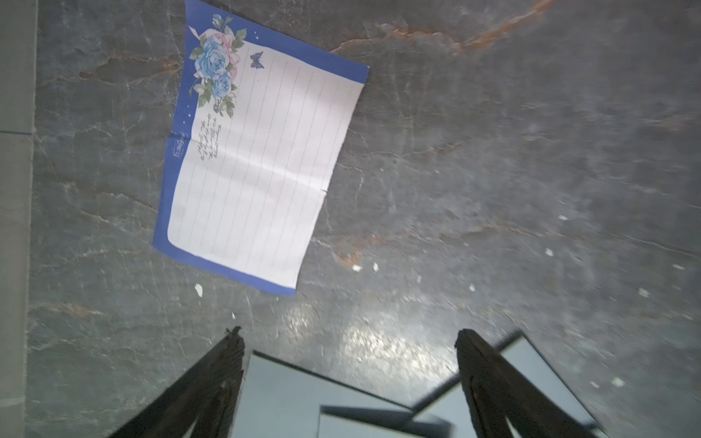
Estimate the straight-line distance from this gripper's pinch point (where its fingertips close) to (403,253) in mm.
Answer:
96

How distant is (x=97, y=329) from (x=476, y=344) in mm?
296

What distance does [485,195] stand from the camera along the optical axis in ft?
0.556

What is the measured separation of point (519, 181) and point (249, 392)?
263 mm

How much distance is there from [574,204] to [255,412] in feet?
0.959

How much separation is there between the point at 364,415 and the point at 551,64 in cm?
27.5

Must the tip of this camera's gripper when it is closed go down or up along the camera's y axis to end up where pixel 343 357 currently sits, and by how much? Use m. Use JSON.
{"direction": "down", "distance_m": 0.062}

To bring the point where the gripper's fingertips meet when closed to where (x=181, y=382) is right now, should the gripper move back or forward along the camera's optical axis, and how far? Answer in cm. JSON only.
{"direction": "back", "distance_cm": 2.6}

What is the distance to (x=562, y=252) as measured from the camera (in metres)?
0.172

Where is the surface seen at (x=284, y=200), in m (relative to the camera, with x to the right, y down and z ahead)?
(-0.048, -0.006, 0.179)

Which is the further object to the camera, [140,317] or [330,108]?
[140,317]

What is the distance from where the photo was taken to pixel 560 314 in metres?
0.179

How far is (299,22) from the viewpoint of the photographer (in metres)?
0.160

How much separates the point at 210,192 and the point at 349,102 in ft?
0.390

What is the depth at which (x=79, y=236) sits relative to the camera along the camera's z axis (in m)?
0.198

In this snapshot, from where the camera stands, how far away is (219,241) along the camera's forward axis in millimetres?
188

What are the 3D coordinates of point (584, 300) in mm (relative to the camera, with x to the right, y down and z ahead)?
(170, 62, 177)

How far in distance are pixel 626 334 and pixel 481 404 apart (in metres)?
0.187

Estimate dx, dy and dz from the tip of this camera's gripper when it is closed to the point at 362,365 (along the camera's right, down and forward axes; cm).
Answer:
(1.0, 6.8, 10.3)

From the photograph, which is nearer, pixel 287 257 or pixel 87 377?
pixel 287 257

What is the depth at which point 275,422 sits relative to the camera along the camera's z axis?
0.212m

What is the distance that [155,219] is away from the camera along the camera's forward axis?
19.1 cm

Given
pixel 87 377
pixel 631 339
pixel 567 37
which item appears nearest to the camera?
pixel 567 37

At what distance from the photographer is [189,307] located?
0.201 metres

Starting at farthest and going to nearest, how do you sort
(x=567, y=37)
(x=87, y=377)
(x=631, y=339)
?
(x=87, y=377)
(x=631, y=339)
(x=567, y=37)

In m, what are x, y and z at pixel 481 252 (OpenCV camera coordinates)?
(0.095, 0.029, 0.176)

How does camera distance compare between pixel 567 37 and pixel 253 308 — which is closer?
pixel 567 37
